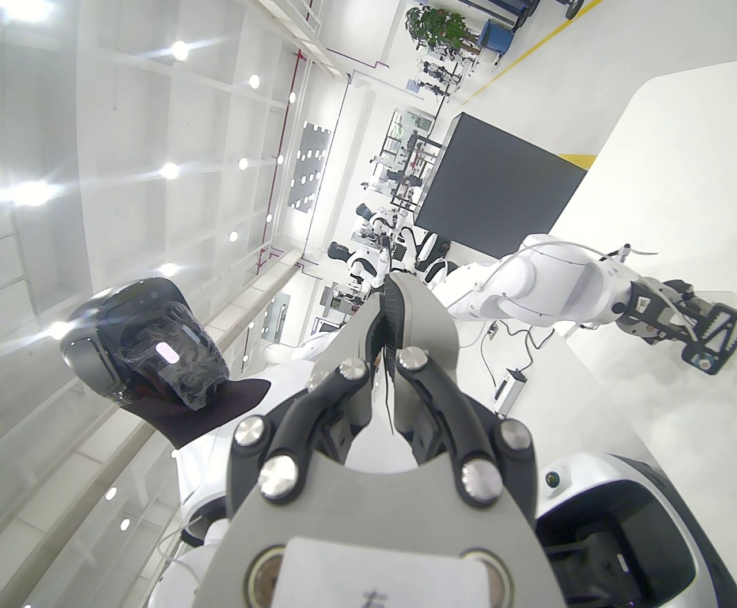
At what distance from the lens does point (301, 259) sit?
7.245 metres

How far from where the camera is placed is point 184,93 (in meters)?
3.762

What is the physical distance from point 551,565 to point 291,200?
24.874ft

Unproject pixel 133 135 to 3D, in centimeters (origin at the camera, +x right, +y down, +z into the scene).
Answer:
(-325.9, -203.5, 327.6)

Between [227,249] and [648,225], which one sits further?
[227,249]

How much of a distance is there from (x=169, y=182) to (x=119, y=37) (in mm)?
1814

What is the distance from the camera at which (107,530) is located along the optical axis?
11.082 ft

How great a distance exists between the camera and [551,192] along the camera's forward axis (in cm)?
171.3

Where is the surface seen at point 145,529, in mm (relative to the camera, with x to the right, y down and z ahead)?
(-3754, 3767, 3816)

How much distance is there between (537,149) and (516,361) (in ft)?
4.203

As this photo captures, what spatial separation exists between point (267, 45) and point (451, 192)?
574.2 cm

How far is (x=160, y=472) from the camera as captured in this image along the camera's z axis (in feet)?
13.318

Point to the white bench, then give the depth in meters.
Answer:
(662, 143), 0.530 meters

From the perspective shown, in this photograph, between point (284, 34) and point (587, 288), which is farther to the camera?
point (284, 34)

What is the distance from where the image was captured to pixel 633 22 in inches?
69.26

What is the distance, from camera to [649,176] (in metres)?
0.541

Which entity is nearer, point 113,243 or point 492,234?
point 492,234

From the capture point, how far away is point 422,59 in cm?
515.8

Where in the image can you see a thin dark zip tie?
(390, 411)
